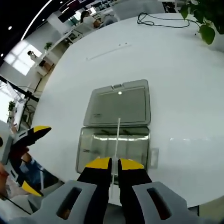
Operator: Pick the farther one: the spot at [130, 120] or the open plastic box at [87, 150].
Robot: The open plastic box at [87, 150]
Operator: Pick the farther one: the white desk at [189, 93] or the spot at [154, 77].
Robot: The spot at [154, 77]
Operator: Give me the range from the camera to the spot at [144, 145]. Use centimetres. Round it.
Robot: 20 cm
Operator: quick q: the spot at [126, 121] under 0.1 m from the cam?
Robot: No
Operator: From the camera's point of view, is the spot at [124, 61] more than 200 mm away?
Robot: Yes
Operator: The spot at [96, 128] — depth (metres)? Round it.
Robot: 0.23 m
